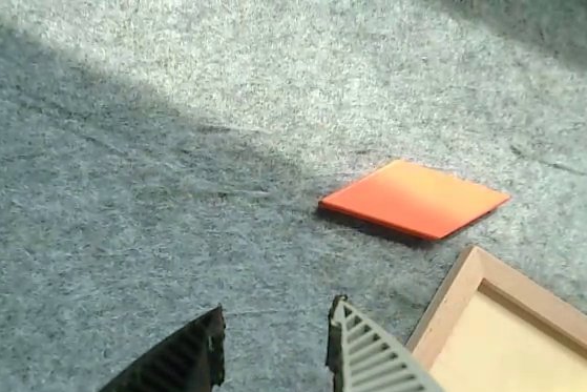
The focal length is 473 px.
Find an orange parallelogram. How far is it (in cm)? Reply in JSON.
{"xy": [413, 198], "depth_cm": 18.2}
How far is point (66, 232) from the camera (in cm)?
18.1
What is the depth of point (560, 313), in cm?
19.0
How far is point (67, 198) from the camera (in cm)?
18.1
